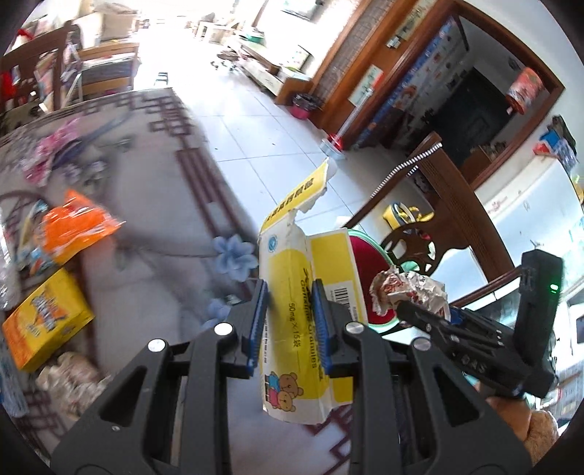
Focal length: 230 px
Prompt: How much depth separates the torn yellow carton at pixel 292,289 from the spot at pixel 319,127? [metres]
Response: 2.193

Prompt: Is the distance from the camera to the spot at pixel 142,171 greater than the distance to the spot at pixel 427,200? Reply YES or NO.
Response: NO.

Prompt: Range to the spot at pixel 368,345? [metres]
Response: 0.068

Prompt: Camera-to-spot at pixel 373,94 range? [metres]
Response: 1.675

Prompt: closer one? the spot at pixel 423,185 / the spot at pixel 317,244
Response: spot at pixel 317,244

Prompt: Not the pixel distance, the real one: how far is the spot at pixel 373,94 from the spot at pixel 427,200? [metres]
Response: 1.755

